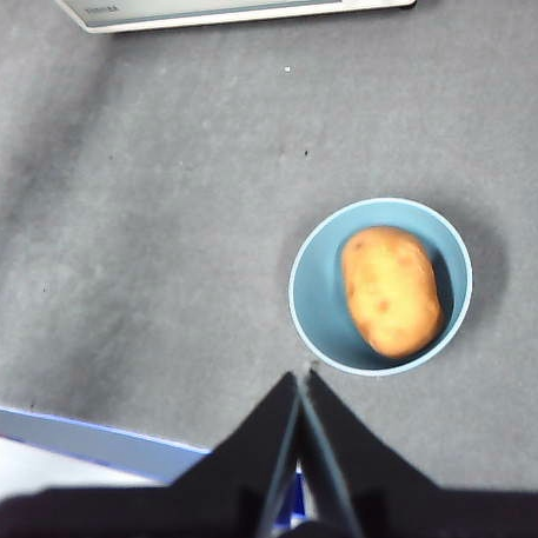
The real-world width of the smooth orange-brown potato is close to six centimetres.
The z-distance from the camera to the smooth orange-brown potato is thirty-four centimetres.
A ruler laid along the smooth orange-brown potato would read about nine centimetres.
